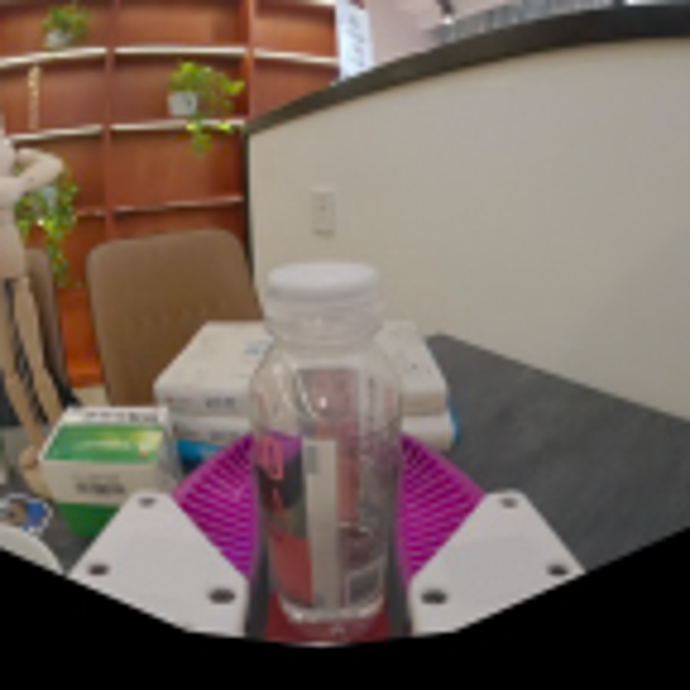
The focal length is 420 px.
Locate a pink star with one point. pink star not visible
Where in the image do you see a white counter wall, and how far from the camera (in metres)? 601,237, 0.38 m
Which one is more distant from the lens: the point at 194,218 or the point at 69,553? the point at 194,218
